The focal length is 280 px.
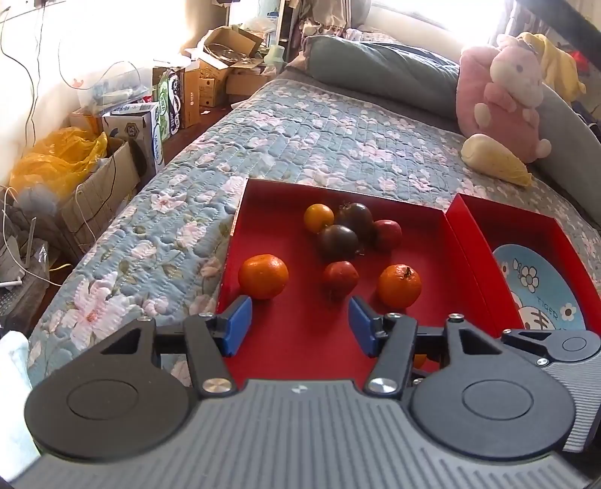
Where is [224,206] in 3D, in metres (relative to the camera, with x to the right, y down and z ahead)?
(-0.081, -0.032, 0.289)

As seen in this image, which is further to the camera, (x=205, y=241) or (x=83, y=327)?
(x=205, y=241)

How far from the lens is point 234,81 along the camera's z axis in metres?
1.645

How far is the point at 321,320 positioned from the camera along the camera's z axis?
0.218 meters

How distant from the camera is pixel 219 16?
1602mm

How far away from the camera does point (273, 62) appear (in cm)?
167.1

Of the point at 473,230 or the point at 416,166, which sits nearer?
the point at 473,230

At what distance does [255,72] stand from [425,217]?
1.701 meters

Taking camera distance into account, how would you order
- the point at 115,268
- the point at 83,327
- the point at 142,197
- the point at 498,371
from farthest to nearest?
the point at 142,197
the point at 115,268
the point at 83,327
the point at 498,371

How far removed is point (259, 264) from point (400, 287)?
0.390 feet

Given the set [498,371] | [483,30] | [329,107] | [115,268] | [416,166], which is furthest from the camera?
[483,30]

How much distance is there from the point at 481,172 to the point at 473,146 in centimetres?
5.8

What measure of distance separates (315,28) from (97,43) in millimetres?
1526

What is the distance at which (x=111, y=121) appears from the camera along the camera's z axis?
2.582ft

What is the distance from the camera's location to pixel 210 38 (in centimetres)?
147.4

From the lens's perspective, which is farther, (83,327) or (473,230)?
(473,230)

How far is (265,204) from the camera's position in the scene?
11.68 inches

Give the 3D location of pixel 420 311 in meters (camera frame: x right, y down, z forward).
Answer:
(0.111, 0.069, 0.239)

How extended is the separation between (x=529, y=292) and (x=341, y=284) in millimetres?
274

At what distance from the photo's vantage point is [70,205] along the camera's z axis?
0.587 meters

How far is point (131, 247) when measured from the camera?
23.3 centimetres

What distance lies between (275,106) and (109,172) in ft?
1.961

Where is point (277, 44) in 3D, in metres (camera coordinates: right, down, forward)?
(-0.174, -1.413, 1.711)
